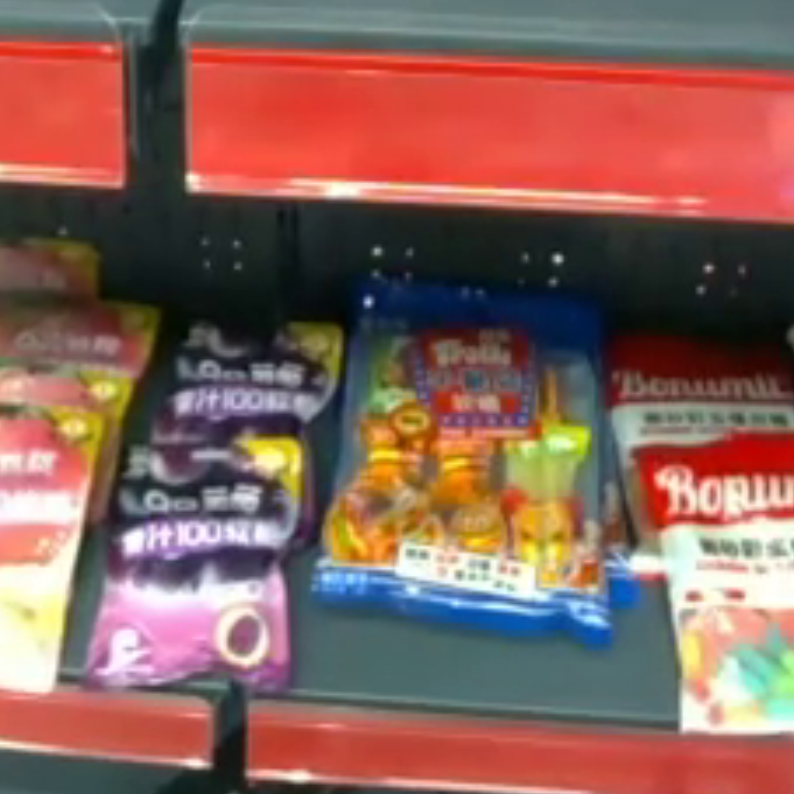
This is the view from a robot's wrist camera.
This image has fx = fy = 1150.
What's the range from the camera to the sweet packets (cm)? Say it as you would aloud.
sixty-seven centimetres
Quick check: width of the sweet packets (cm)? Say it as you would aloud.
fifteen centimetres
